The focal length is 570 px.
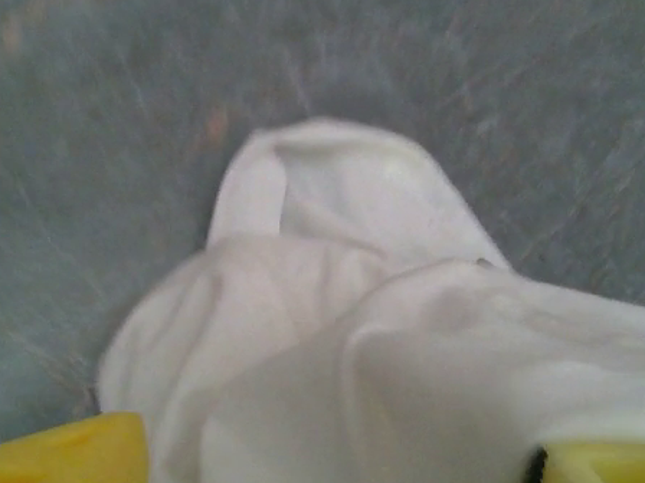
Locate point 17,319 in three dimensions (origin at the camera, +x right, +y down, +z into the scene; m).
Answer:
(-0.133, 0.034, 0.243)

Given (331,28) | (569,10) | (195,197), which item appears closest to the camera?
(195,197)

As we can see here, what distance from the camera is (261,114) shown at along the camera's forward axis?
1.076ft

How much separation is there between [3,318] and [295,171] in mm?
160

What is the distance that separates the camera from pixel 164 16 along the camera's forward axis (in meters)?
0.318

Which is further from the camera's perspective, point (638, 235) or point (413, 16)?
point (638, 235)

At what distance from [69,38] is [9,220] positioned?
0.105 m

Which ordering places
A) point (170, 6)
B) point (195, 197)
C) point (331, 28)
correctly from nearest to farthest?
point (195, 197) → point (170, 6) → point (331, 28)

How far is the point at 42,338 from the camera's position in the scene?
24.5 cm

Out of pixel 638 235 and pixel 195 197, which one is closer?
pixel 195 197

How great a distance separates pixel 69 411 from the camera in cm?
24.2

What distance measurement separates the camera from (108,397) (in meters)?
0.244

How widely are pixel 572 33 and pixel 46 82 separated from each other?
0.433 metres

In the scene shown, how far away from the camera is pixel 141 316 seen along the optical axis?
0.258 m

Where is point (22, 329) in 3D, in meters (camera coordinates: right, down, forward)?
(-0.130, 0.038, 0.243)

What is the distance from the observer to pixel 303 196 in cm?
31.3

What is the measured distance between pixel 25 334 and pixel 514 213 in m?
0.311

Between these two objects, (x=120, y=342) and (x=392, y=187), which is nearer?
(x=120, y=342)

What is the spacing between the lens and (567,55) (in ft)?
1.580

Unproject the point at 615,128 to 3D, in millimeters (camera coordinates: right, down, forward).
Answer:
(248, -96, 481)

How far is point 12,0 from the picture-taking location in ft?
0.920

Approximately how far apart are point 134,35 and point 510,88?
11.06 inches

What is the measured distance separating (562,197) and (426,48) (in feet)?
0.492
